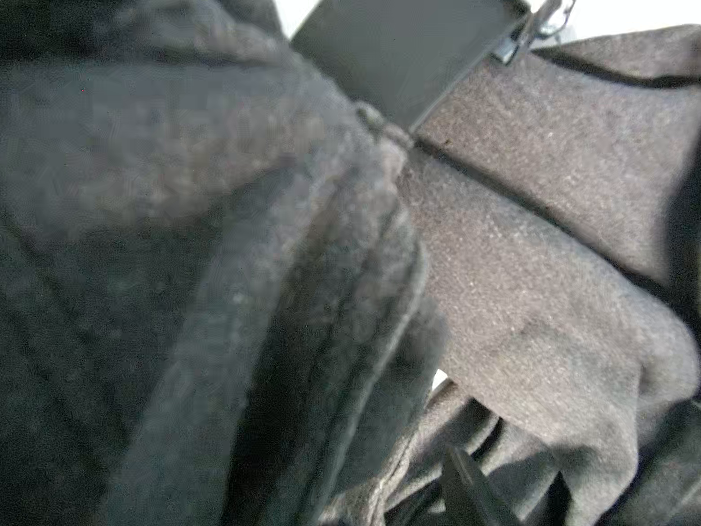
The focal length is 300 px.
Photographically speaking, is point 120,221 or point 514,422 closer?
point 120,221

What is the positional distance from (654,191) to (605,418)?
0.09m

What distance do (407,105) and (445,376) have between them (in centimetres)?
8.9

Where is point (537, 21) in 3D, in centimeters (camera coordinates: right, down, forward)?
(5.3, -6.4, 8.3)

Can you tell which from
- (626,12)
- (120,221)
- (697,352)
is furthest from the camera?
(697,352)

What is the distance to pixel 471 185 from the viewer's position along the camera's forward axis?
3.76 inches

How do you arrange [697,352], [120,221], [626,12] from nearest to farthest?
1. [120,221]
2. [626,12]
3. [697,352]

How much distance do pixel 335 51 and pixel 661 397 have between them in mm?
180

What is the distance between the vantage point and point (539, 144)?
0.319 feet

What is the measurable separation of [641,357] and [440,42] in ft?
0.43

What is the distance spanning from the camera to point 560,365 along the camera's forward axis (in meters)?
0.11

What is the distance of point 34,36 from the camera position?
69 millimetres

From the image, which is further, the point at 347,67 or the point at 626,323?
the point at 626,323

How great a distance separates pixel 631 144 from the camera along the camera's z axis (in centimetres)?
10.2

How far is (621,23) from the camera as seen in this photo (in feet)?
0.31

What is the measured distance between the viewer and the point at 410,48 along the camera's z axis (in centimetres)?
7.9

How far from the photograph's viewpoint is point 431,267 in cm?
9.6

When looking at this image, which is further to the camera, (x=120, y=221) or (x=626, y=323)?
(x=626, y=323)

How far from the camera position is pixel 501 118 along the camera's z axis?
0.10 meters

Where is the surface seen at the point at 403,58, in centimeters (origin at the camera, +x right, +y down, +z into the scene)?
(1.4, -5.0, 7.9)

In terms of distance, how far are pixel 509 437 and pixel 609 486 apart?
46 millimetres

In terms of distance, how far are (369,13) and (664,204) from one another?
127mm

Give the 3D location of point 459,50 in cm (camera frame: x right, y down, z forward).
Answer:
(3.0, -5.4, 8.1)
